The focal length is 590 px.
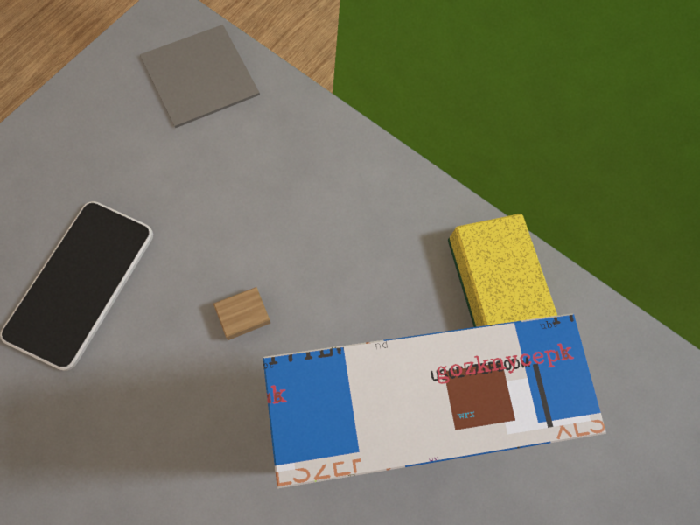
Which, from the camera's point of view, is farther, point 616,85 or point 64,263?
point 616,85

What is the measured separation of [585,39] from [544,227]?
1.580 ft

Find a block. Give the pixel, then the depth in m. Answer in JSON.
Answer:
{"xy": [241, 313], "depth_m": 0.499}

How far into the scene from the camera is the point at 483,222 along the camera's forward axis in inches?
20.64

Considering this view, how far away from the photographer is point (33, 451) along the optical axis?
47.0 centimetres

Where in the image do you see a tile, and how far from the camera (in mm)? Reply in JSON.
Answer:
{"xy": [199, 75], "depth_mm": 581}

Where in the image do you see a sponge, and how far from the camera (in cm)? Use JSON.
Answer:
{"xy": [500, 271], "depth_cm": 51.1}

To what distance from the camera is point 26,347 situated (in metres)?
0.48

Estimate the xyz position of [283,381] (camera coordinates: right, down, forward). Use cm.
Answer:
(-3.1, 5.6, 28.0)

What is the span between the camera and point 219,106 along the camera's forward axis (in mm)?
572

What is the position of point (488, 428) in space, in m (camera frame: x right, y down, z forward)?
(0.066, 0.079, 0.280)

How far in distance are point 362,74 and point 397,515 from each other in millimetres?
916

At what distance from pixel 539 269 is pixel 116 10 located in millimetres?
1440

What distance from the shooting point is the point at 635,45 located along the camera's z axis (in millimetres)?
747

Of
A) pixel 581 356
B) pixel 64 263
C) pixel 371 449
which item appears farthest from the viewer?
pixel 64 263

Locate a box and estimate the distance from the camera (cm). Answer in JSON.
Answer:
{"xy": [428, 399], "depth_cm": 28.2}

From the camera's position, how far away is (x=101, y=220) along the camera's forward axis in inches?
20.62

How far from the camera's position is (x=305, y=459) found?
27.0 cm

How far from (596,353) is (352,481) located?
245 mm

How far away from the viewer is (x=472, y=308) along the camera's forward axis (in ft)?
1.71

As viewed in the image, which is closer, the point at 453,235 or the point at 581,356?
the point at 581,356
